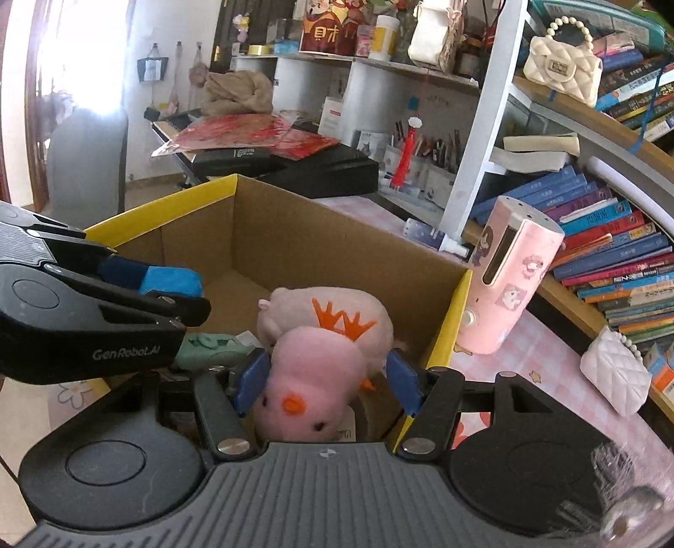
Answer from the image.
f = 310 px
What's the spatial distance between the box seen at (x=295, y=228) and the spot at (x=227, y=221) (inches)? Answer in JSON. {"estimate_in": 3.1}
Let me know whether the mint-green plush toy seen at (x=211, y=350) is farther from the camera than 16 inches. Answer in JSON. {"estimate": false}
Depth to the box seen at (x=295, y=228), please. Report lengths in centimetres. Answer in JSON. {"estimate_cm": 28.1}
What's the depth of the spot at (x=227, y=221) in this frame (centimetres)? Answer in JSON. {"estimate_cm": 30.6}
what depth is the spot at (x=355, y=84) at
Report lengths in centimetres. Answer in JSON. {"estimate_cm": 68.3}
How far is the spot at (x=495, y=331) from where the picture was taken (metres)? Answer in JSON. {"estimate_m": 0.295}
